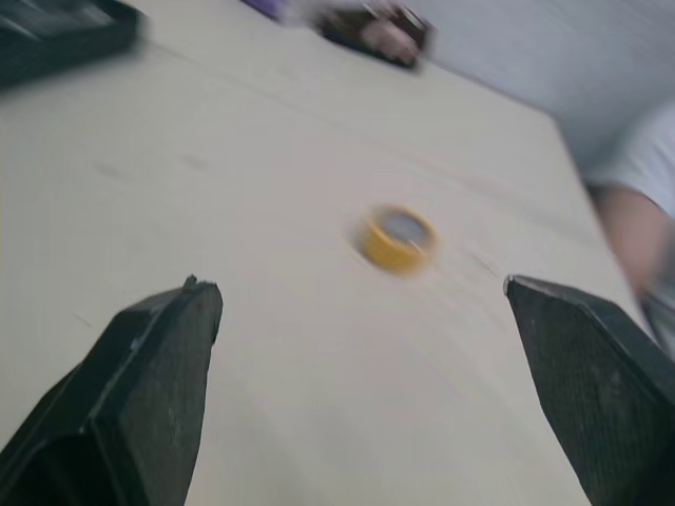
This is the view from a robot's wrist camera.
Estimate the distance between the camera and the point at (176,399). Report lengths in centimetres.

7.1 centimetres

Is the point at (565,429) further away from the camera than the point at (394,214)? (yes/no)

No

Of the two, the point at (619,440) and the point at (199,313), which one is farther back?

The point at (199,313)

Tell me which of the point at (613,176) and the point at (182,410) is more distant from the lens.

The point at (613,176)

